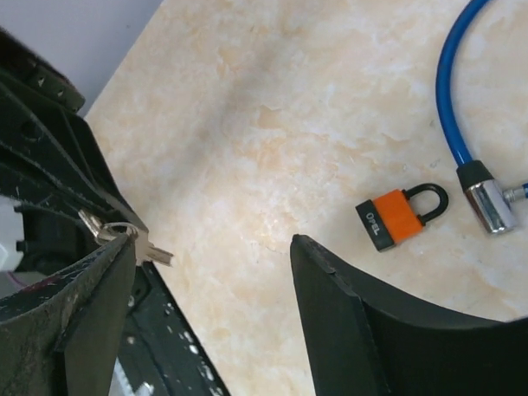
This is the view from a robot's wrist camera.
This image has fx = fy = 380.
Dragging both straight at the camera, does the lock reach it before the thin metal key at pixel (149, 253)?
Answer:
no
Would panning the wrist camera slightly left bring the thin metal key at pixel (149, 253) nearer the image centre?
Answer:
yes
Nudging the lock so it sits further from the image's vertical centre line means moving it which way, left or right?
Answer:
right
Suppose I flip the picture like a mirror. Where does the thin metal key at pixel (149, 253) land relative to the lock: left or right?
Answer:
right
